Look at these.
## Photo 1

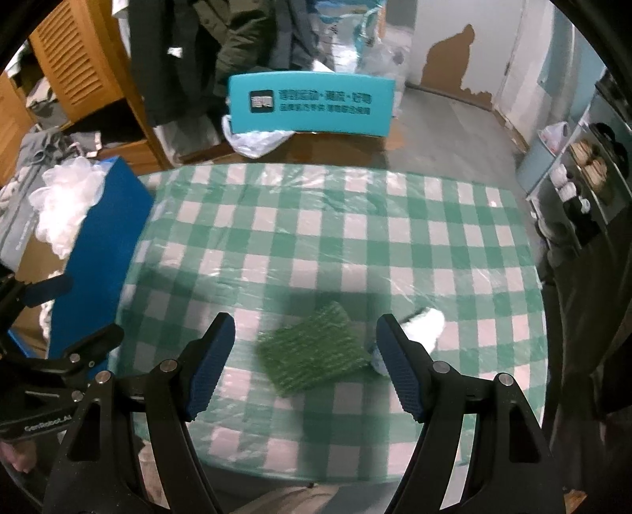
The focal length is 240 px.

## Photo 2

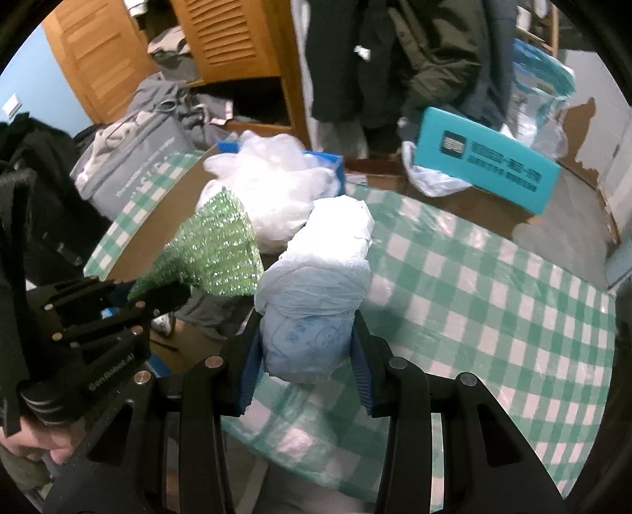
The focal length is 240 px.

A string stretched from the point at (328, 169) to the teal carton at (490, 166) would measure 39.8 cm.
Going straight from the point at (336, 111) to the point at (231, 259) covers 51.7 cm.
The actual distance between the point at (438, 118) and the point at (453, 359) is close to 43.3 cm.
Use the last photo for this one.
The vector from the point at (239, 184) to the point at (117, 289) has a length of 14.7 cm.
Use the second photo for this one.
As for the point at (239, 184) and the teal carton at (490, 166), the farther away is the teal carton at (490, 166).
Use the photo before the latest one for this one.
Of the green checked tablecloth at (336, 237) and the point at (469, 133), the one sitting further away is the point at (469, 133).
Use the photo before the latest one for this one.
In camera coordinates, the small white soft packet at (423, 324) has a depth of 22.0 cm.
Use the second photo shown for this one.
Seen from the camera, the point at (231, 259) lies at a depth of 16.3 cm.
